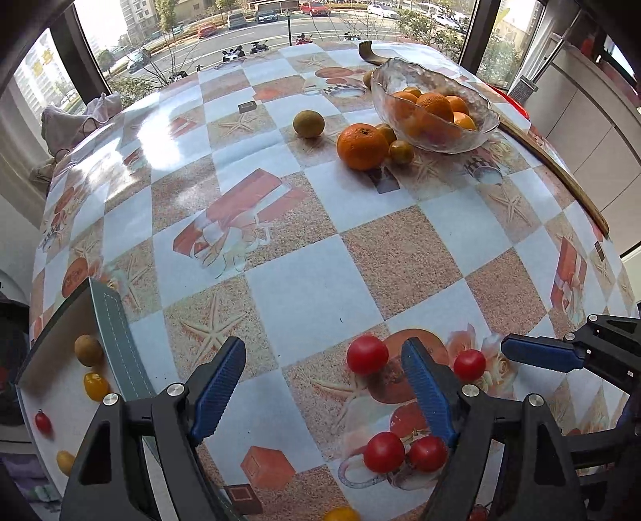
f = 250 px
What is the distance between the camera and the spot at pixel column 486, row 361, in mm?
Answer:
129 mm.
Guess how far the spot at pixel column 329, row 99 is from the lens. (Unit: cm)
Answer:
22.1 cm.
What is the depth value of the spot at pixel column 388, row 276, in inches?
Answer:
5.9 in.
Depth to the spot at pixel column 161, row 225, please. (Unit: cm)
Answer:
16.6 cm.
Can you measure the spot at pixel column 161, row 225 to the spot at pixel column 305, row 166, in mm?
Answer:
127 mm.
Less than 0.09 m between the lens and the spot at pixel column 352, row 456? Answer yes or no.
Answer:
No.
